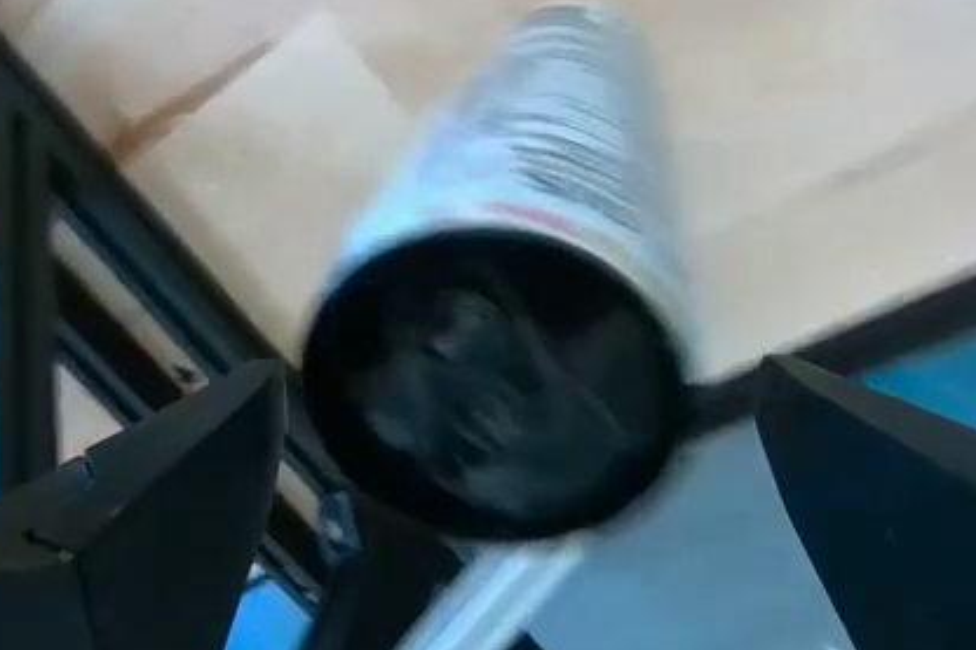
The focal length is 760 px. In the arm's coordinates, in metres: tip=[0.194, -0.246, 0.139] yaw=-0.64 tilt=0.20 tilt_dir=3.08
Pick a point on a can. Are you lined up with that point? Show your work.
Can: at (522, 280)
Where the gripper would land: (528, 395)
Error right in the picture ≈ -0.001 m
Error up in the picture ≈ 0.022 m
Picture right, in the arm's axes = (cos(yaw), sin(yaw)) = (cos(-0.64), sin(-0.64)) = (0.802, -0.597)
Picture up, in the arm's axes = (-sin(yaw), cos(yaw)) = (0.597, 0.802)
Move = error right × picture right + error up × picture up = -0.001 × (0.802, -0.597) + 0.022 × (0.597, 0.802) = (0.012, 0.018) m
Goal = tip + move = (0.194, -0.246) + (0.012, 0.018) = (0.206, -0.228) m
Distance to move = √(0.012² + 0.018²) = 0.022 m
Lined up (within 0.02 m)? 0.022 ≥ 0.02, so no
